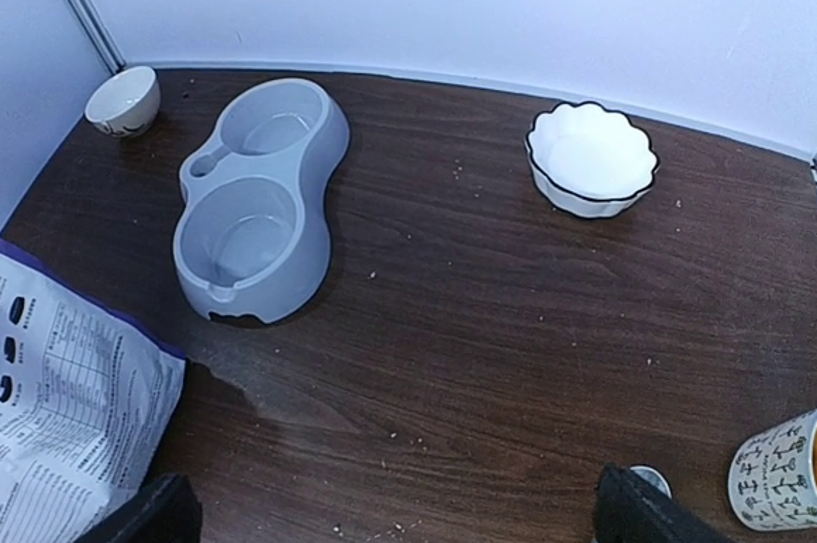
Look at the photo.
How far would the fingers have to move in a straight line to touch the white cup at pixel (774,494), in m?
Estimated at 0.327 m.

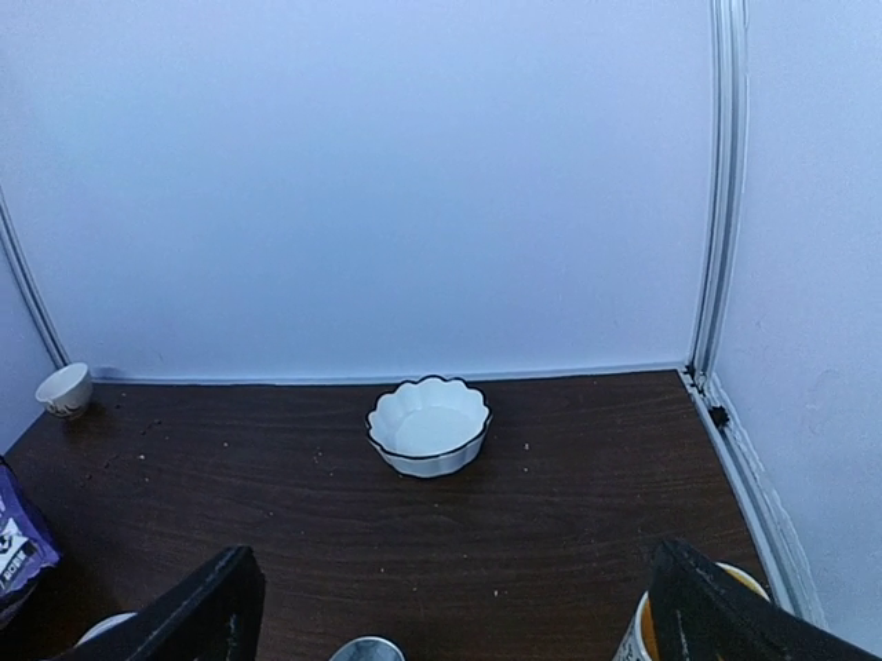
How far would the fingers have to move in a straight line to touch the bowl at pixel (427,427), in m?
Estimated at 0.447 m.

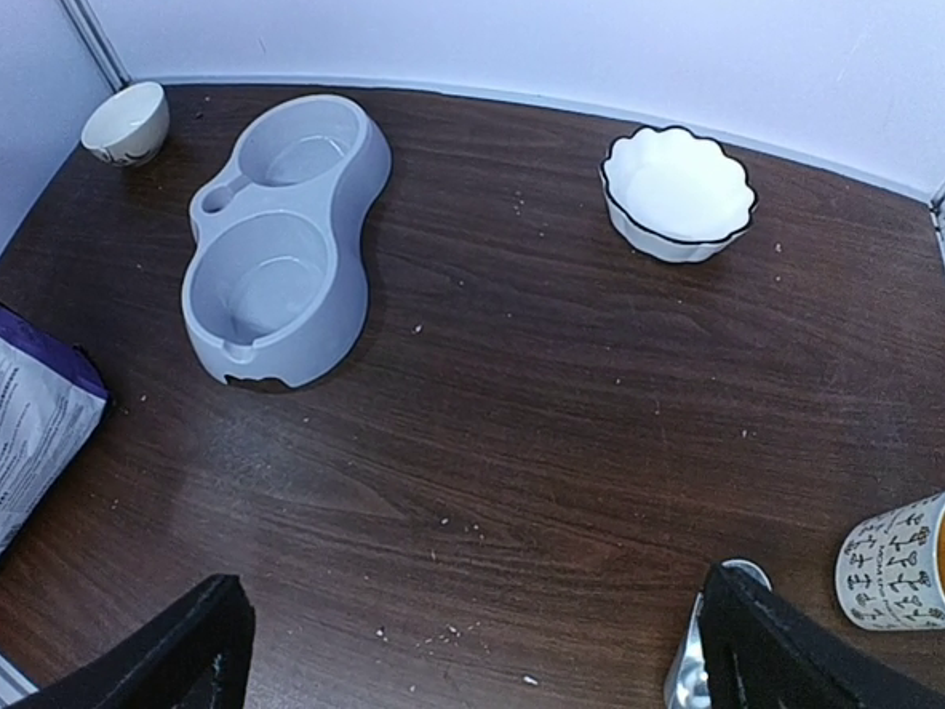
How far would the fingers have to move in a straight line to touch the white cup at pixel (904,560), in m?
Estimated at 0.303 m.

